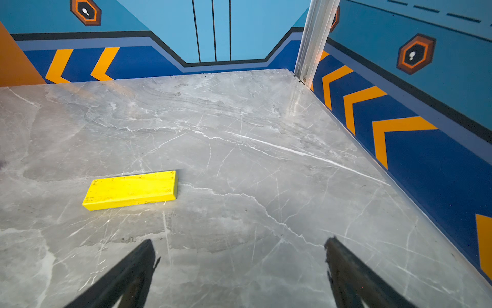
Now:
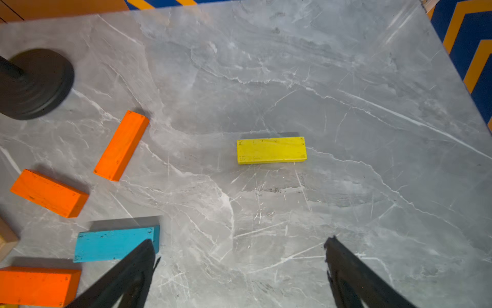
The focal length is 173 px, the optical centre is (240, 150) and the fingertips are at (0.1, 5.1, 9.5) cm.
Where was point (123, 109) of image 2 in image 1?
out of view
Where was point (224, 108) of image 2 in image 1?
[100, 153]
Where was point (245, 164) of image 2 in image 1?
[99, 209]
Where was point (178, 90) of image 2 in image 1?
[54, 140]
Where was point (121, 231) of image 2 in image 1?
out of view
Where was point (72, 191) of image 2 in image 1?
out of view
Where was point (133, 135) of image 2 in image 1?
out of view
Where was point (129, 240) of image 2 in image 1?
out of view
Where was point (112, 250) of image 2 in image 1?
out of view
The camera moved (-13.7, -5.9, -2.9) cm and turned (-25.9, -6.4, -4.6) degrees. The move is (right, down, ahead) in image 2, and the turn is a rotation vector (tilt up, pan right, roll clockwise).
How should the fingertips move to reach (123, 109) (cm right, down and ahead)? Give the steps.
Same point in image 1: out of view, so can't triangulate
Estimated depth ≈ 26.2 cm
Right of the camera ≈ -17.9 cm
Down from the camera ≈ -5.8 cm
Offset = (right, down, depth) - fingertips = (-17.9, -5.8, 26.2) - (0.1, 5.1, 9.5) = (-18.0, -10.9, 16.7) cm
Is that point where the fingertips would close? no
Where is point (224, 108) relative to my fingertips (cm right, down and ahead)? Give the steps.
Same point in image 1: (100, 153)
Lens distortion: small
With the camera's turn undone = (100, 153) rotated by (25.9, 6.4, 4.6) degrees = (120, 62)
Disparity in x = 120 - 224 = -104 px
Pixels from centre = 120 - 240 = -120 px
Depth = (focal length * move right - pixels from centre * move ahead) / disparity = (173 * (-13.7) - (-120) * (-2.9)) / (-104) = (-2370.1 - 348) / (-104) = -2718.1 / (-104) = 26.1 cm
Right of the camera ≈ -2.5 cm
Down from the camera ≈ -5.9 cm
Offset = (right, down, depth) - fingertips = (-2.5, -5.9, 26.1) - (0.1, 5.1, 9.5) = (-2.6, -11.0, 16.6) cm
Is that point where the fingertips would close? no
